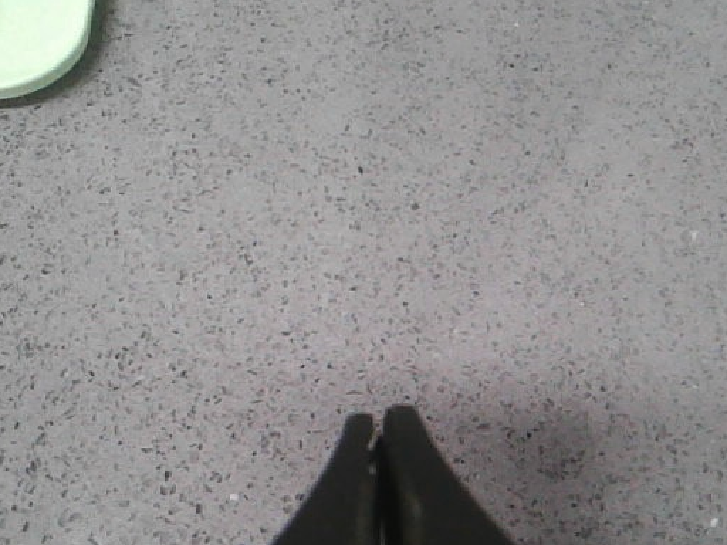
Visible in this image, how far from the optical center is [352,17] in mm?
312

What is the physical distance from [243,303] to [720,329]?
17.8 cm

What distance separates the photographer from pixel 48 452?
225 millimetres

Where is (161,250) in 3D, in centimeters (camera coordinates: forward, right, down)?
(25.7, -7.4, -0.8)

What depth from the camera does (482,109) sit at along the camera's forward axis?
0.976ft

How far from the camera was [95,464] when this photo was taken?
224 mm

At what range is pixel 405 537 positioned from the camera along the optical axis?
0.266 ft

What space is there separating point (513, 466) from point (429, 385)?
0.039 metres

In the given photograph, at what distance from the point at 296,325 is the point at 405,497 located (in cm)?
16.6

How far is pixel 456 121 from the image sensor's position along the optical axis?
0.963 ft

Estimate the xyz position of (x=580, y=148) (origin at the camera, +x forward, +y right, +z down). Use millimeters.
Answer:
(293, 91, -52)

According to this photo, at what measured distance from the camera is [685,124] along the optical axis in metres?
0.304

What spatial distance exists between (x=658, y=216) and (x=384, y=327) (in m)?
0.123

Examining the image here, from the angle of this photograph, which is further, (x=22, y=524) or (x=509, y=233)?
(x=509, y=233)

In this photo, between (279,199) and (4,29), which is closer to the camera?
(279,199)

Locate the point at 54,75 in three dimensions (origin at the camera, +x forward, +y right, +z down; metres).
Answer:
(0.277, -0.120, -0.076)

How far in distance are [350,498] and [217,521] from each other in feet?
0.493

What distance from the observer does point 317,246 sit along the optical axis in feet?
0.864

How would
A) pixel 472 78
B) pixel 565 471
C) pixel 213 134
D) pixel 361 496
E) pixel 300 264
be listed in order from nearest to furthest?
1. pixel 361 496
2. pixel 565 471
3. pixel 300 264
4. pixel 213 134
5. pixel 472 78

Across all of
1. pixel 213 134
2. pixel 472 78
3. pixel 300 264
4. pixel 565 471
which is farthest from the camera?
pixel 472 78

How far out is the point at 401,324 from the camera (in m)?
0.253

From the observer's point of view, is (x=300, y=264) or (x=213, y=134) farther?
(x=213, y=134)

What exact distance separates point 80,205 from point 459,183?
0.145 metres
